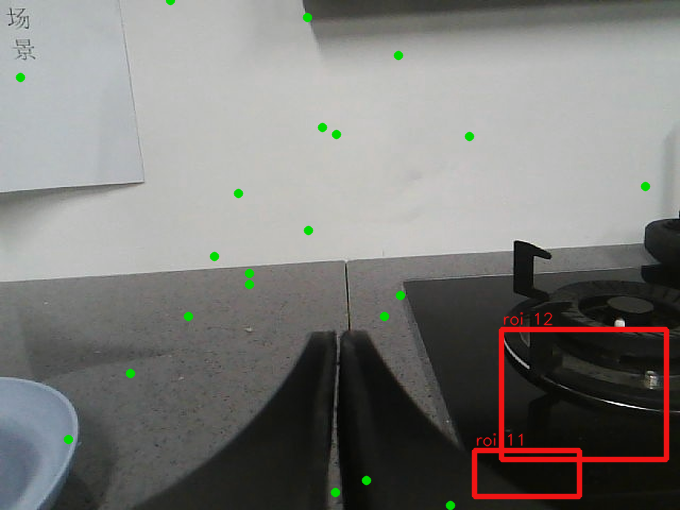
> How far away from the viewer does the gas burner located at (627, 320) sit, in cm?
That's 38.4 centimeters.
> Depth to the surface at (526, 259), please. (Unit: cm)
Close to 48.0 centimeters.
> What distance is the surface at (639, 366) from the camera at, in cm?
That's 35.3 centimeters.
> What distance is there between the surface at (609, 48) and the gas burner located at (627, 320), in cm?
It comes to 38.2 centimeters.
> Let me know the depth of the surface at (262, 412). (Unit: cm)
It's roughly 8.2 centimeters from the lens.
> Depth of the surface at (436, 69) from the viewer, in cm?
Around 61.6 centimeters.
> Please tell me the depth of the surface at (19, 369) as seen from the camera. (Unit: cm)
Roughly 44.1 centimeters from the viewpoint.
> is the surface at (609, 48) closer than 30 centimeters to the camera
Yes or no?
No.
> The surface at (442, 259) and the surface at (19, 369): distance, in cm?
Around 46.3 centimeters, point to point.
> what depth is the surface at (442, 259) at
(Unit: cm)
I'd say 66.2 centimeters.
